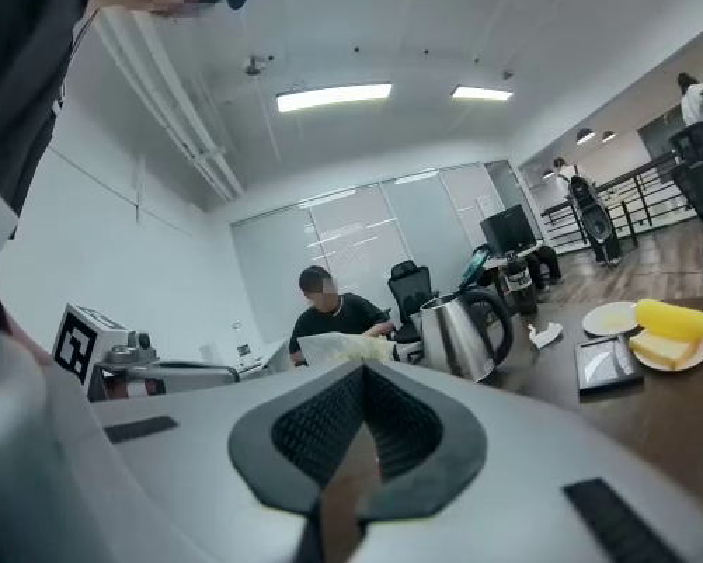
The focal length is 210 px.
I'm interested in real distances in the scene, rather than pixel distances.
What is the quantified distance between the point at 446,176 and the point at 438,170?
0.173 m

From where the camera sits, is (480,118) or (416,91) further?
(480,118)

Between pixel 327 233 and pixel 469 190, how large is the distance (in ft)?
8.257

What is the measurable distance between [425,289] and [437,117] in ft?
11.062

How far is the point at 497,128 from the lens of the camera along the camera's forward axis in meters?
3.385

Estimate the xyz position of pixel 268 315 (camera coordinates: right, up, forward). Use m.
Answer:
(-1.034, -0.430, 2.601)

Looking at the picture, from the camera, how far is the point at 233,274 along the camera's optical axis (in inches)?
100.43

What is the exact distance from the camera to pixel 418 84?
241.3 cm

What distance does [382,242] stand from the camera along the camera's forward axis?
9.301ft

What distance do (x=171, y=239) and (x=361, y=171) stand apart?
99.36 inches

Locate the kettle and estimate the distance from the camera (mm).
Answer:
[453, 336], 420 mm

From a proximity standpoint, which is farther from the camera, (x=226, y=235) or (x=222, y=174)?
(x=226, y=235)

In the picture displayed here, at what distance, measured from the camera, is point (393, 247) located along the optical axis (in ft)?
9.345

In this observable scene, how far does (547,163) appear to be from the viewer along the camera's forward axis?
10.473 ft

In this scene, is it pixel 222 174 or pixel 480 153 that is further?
pixel 480 153

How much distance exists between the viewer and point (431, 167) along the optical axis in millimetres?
3027

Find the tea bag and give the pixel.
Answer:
(341,350)

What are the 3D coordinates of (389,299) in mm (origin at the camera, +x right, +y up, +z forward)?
(496, -246, 2778)

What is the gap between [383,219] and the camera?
2.859 m
